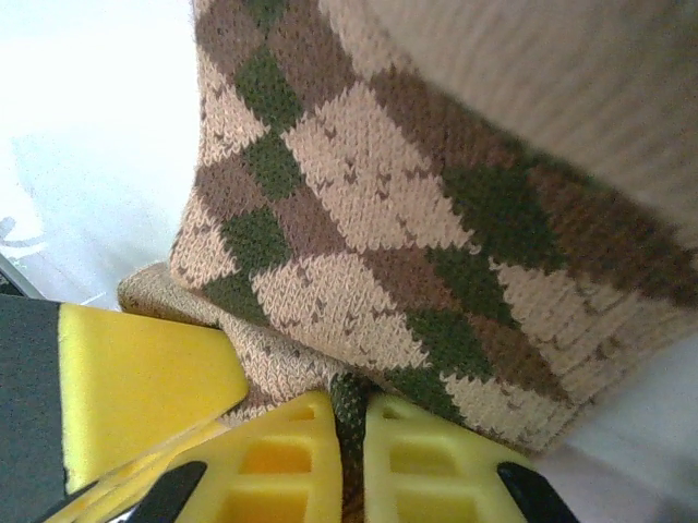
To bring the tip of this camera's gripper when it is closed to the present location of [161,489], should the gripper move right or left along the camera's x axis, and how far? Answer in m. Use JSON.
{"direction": "left", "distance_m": 0.026}

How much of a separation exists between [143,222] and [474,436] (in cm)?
11.5

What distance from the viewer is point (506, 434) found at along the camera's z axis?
0.071 m

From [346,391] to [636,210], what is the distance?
0.057m

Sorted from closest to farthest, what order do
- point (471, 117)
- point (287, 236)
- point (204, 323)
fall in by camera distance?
point (471, 117) → point (287, 236) → point (204, 323)

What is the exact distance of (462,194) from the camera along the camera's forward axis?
61 mm

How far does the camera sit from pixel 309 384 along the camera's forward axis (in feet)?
0.295

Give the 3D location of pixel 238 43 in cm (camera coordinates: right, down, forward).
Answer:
(-1.9, -3.7, 7.3)

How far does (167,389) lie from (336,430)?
37 millimetres

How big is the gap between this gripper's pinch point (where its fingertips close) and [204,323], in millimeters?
41

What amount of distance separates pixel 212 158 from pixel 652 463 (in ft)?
0.298

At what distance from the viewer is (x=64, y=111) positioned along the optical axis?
0.440 feet

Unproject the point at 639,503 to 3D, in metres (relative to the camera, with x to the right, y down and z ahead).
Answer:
(0.047, 0.039, 0.068)

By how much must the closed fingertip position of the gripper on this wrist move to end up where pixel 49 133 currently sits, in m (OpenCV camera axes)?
(-0.106, -0.079, 0.055)

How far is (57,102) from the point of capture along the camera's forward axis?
0.441 ft

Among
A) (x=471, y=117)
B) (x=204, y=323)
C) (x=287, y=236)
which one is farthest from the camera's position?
(x=204, y=323)

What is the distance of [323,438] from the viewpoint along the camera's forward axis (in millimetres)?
71

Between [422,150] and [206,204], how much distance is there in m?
0.048

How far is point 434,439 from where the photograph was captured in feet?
0.234

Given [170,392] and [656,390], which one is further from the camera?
[170,392]

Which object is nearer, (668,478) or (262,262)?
(668,478)

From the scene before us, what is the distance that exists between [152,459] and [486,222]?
0.089m

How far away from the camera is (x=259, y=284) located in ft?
0.281

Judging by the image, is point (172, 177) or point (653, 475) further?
point (172, 177)

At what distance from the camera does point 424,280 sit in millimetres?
70

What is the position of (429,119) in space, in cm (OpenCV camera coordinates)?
(1.2, -2.0, 6.0)

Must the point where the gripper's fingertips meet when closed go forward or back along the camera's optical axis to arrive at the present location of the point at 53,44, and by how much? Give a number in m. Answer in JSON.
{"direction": "forward", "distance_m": 0.024}
